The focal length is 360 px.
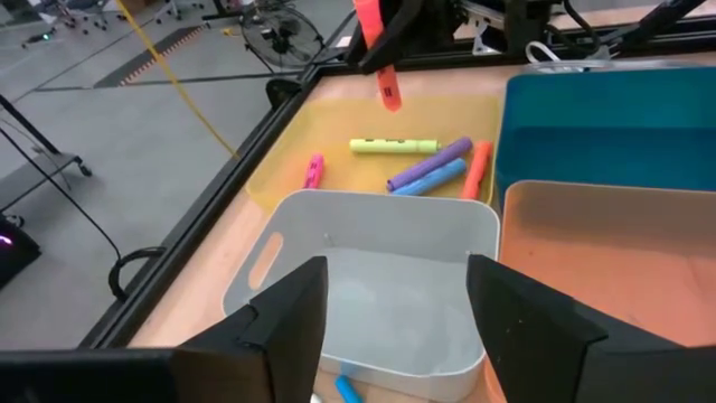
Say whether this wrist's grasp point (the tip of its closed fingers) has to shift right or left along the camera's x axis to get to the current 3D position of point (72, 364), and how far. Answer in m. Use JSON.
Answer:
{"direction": "left", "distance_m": 0.039}

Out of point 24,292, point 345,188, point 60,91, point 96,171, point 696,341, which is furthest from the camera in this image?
point 60,91

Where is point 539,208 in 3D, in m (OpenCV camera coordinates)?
(0.156, 0.003, 0.316)

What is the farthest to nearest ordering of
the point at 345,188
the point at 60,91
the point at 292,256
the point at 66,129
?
the point at 60,91, the point at 66,129, the point at 345,188, the point at 292,256

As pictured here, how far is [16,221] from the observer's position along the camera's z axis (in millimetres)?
2172

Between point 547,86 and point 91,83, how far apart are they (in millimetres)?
4408

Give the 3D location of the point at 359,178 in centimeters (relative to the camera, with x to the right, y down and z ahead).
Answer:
(-0.2, -3.3, 45.5)

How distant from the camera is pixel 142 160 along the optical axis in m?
2.37

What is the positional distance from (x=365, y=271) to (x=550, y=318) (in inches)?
11.47

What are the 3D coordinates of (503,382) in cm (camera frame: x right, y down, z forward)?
(3.4, 4.2, 8.5)

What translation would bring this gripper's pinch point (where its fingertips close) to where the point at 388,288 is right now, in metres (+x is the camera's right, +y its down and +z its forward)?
(0.015, 0.058, 0.224)

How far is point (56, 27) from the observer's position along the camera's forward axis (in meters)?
5.06

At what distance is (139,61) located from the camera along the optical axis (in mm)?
3775

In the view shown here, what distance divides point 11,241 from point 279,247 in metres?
2.31

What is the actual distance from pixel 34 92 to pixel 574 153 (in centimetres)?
523.6

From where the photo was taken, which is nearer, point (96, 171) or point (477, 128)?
point (477, 128)

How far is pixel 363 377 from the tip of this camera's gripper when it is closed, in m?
0.19

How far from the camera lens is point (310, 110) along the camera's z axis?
19.34 inches

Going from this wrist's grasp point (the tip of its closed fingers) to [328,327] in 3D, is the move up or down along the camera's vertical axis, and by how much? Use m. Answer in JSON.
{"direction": "down", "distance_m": 0.088}

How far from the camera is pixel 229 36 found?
375.0cm

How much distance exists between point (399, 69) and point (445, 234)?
41.2 cm

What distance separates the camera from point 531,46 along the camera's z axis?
1.691 ft

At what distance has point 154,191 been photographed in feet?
6.85

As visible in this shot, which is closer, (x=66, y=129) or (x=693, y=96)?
(x=693, y=96)

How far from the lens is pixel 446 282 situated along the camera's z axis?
325 millimetres

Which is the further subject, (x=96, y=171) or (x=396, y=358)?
(x=96, y=171)

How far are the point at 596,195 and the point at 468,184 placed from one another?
0.13m
